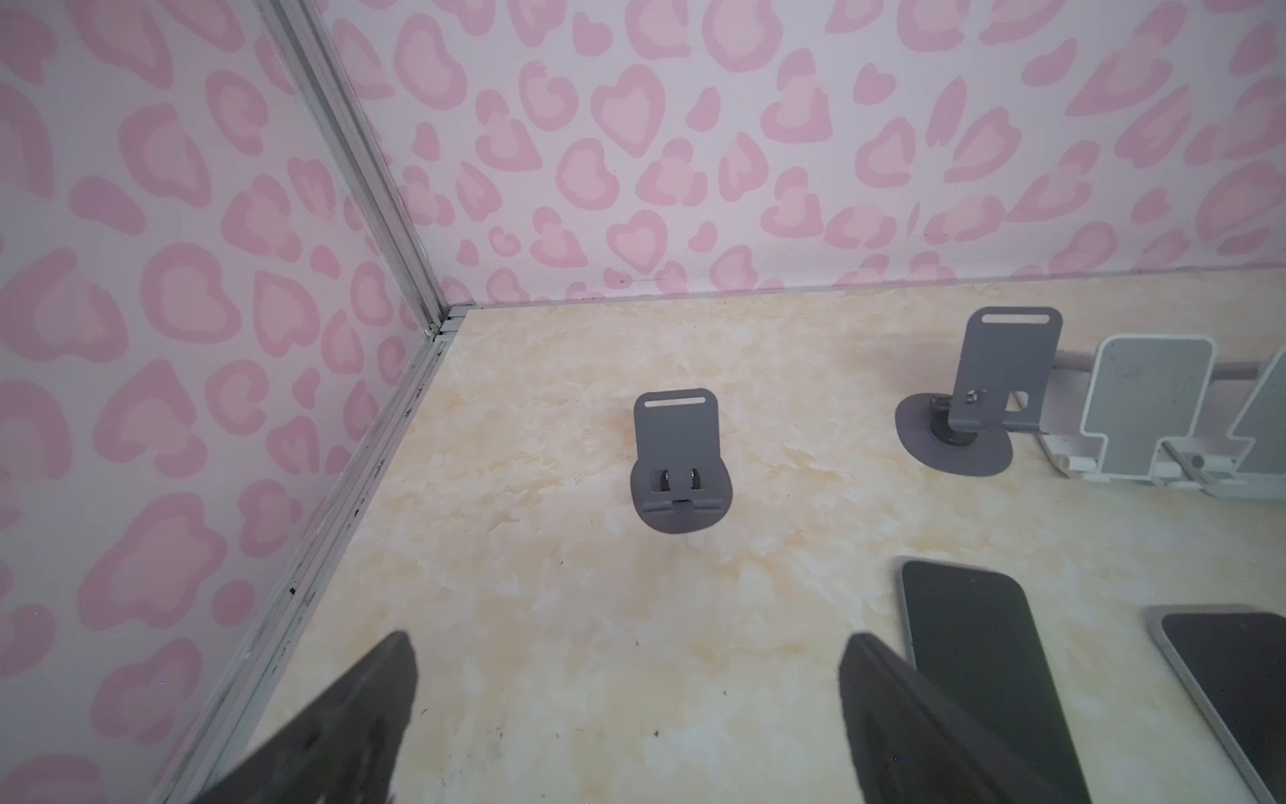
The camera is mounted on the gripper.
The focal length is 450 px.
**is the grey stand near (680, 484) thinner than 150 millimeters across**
yes

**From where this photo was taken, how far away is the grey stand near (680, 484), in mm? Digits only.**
324

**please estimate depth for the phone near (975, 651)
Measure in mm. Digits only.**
269

